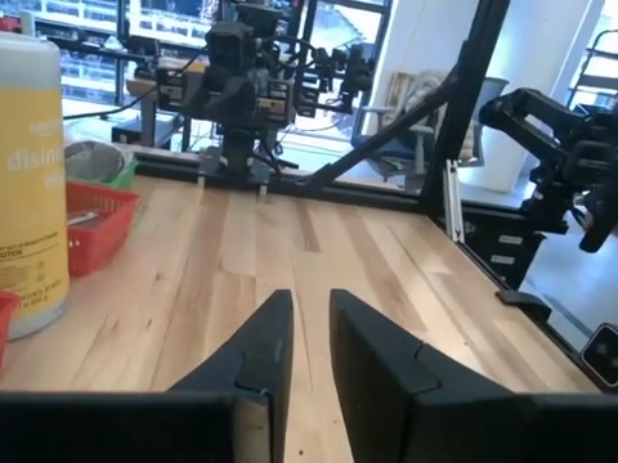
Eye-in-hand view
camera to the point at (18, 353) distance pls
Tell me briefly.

The point at (18, 353) sits about 29.1 centimetres away.

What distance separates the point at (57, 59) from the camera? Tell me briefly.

I'd estimate 27.0 centimetres.

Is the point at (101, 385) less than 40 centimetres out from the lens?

yes

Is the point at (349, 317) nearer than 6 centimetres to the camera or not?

no

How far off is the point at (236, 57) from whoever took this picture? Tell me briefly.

I'd say 52.3 centimetres.

